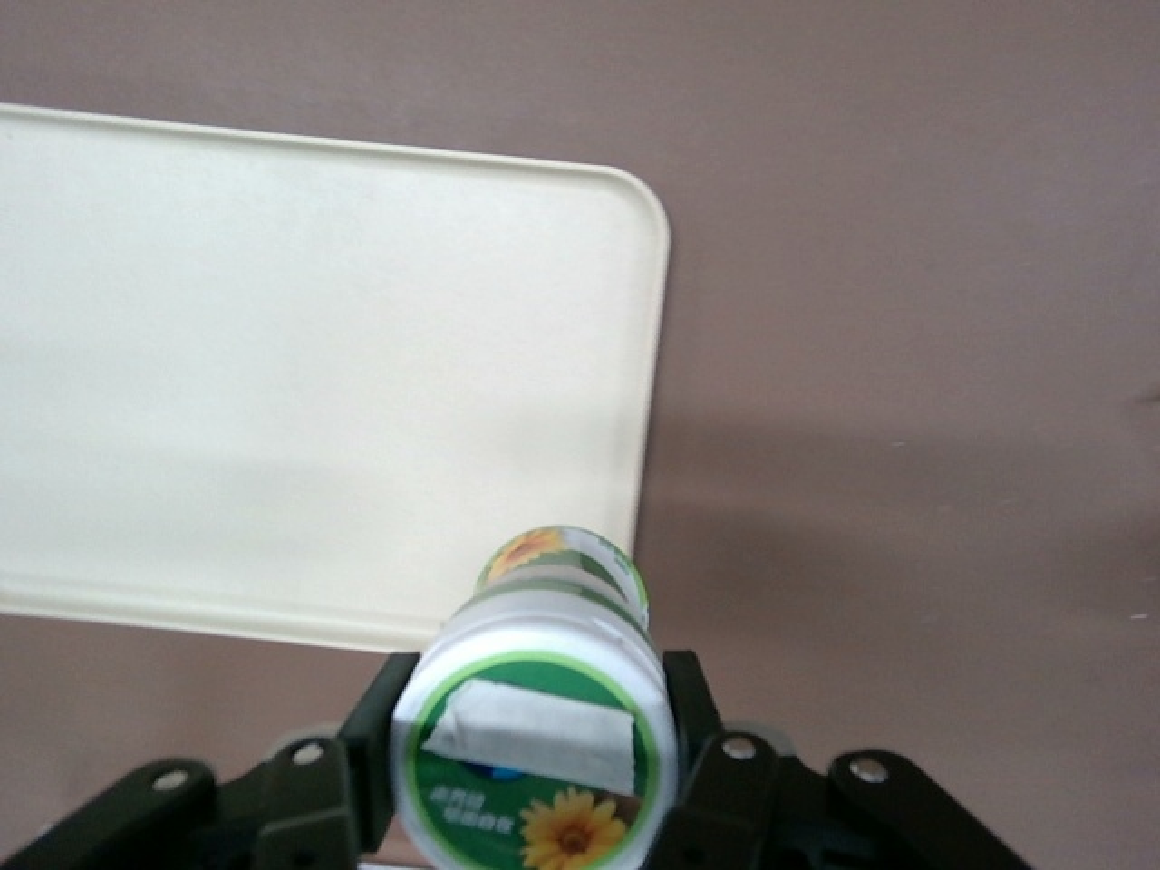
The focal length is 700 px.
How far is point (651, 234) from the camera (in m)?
0.344
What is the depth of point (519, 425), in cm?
37.0
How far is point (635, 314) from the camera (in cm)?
35.5
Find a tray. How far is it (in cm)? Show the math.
Pixel: (309, 370)
Edge pixels: (286, 641), (338, 142)
Span in the image = sqrt((338 - 286)**2 + (641 - 142)**2) = 502 px
True span ~ 27.5 cm
Distance = focal length * true span / span in the image = 700 * 27.5 / 502 = 38.3 cm
